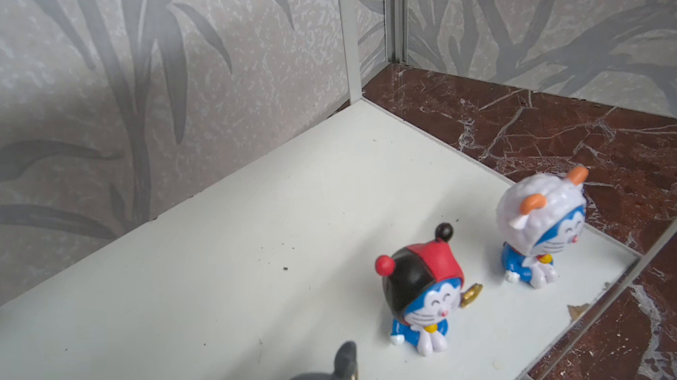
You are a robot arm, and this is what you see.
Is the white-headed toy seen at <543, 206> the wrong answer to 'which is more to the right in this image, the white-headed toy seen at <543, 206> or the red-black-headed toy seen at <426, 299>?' No.
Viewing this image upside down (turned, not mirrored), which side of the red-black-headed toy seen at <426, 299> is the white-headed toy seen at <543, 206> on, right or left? Left.
